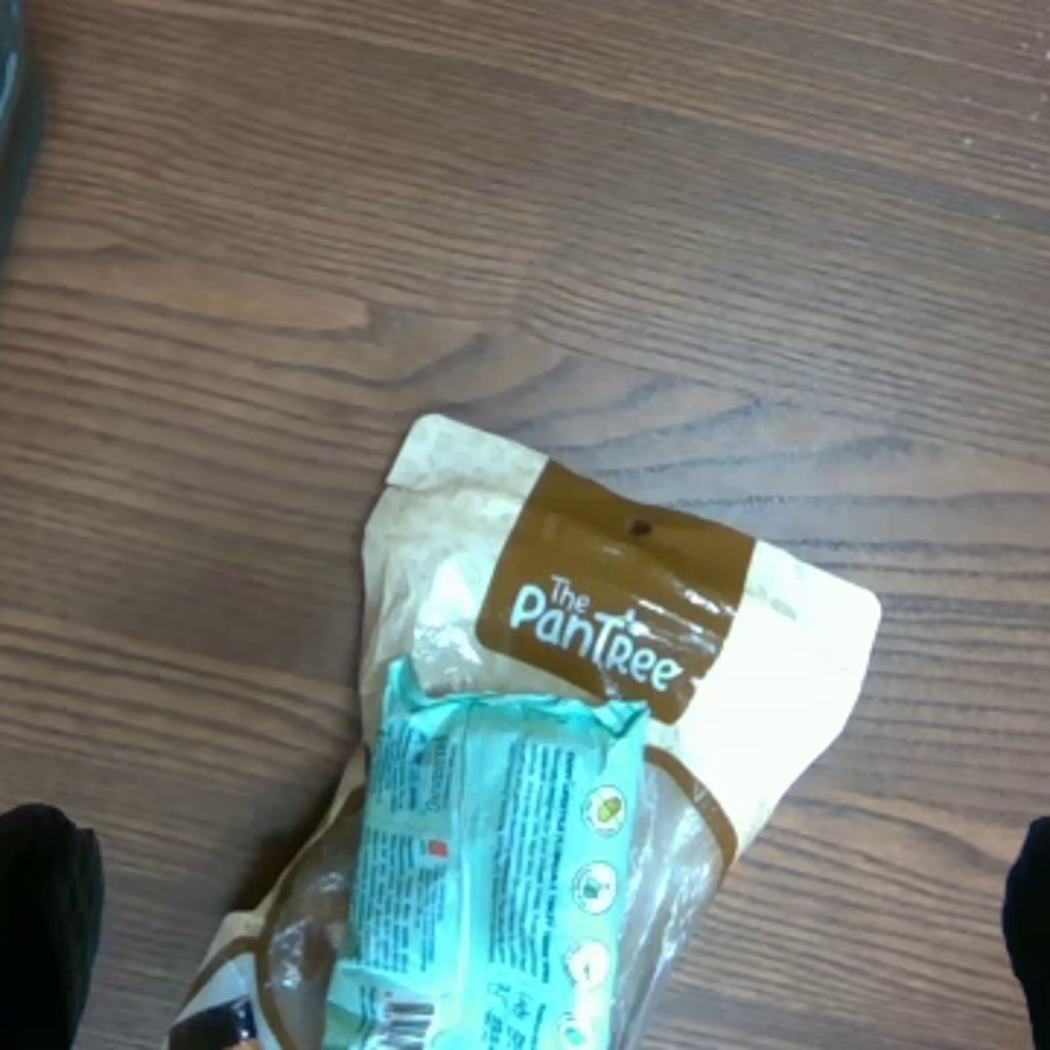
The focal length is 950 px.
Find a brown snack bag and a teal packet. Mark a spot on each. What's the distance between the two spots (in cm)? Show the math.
Brown snack bag: pixel (619, 631), depth ≈ 26.9 cm
Teal packet: pixel (488, 858), depth ≈ 24.2 cm
Gap in the image plane ≈ 6.6 cm
Depth gap = 26.9 - 24.2 = 2.7 cm
Distance = sqrt(gap in the image plane^2 + depth gap^2) = sqrt(6.6^2 + 2.7^2) = 7.1 cm
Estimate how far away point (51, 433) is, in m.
0.300
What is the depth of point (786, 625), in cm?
27.8
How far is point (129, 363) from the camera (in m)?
0.303
